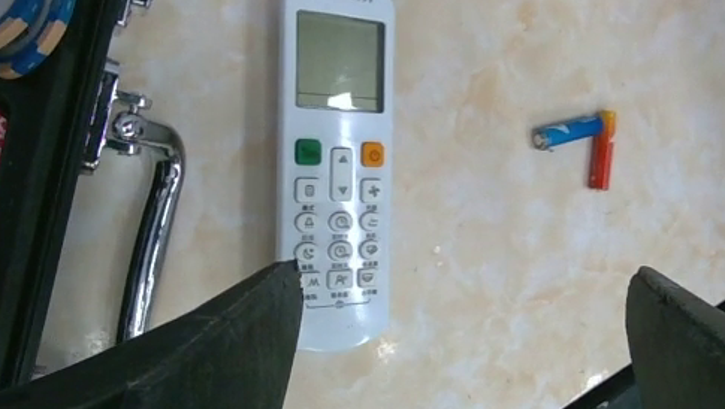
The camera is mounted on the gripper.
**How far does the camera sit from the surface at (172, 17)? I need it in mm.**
Approximately 245 mm.

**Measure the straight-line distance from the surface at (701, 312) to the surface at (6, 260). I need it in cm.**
About 18.0 cm, straight-line.

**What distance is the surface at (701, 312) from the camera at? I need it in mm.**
107 mm, roughly.

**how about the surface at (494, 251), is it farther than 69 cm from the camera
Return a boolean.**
false

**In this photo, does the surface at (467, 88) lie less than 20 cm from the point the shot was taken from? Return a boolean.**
false

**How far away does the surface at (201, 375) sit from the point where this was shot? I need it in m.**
It's roughly 0.099 m from the lens.

